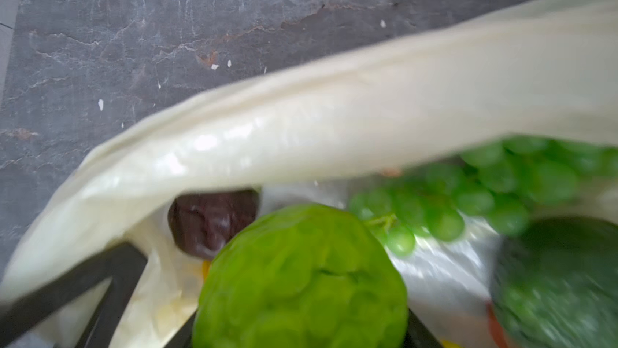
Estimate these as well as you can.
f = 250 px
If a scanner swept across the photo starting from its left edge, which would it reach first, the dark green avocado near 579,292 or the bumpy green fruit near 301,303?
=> The bumpy green fruit
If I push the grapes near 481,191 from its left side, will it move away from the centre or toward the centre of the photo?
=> Away from the centre
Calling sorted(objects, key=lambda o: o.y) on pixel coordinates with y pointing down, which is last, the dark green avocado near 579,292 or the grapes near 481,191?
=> The dark green avocado
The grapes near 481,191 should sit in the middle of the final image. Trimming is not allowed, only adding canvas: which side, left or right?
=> Right
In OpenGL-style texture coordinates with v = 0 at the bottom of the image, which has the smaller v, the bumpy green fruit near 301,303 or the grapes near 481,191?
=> The bumpy green fruit
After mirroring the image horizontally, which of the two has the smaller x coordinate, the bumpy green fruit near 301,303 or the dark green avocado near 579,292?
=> The dark green avocado
